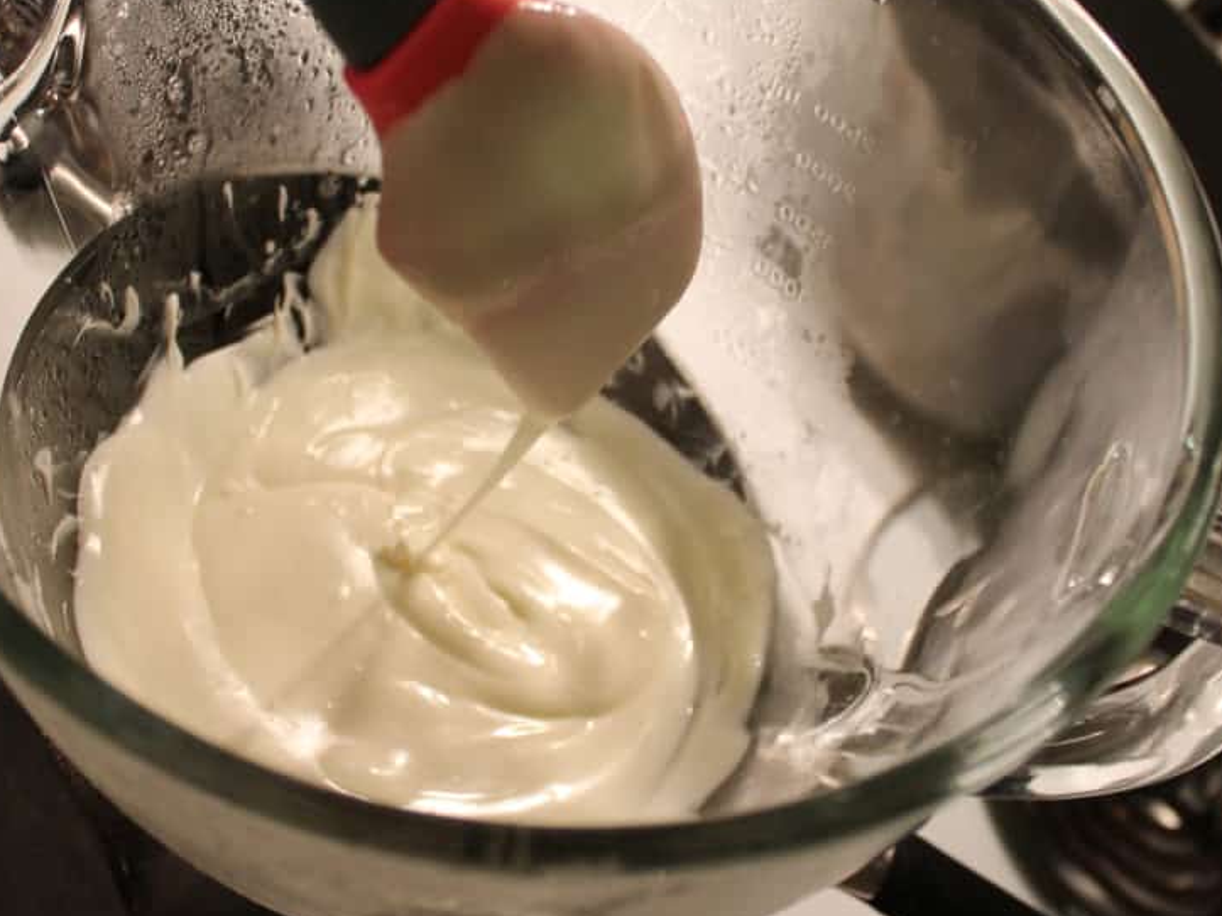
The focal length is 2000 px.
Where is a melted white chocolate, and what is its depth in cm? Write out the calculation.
Location: (455, 641)
Endpoints: (92, 458), (751, 692)
Apparent size = √((751 − 92)² + (692 − 458)²) = 699 px
Physical size ≈ 13.7 cm
Depth = focal length × physical size ÷ apparent size = 2000 × 13.7 ÷ 699 = 39.2 cm
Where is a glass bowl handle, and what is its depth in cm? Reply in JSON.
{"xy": [1205, 666], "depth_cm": 32.4}
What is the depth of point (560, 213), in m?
0.33
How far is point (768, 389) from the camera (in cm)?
43.7
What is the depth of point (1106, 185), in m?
0.35
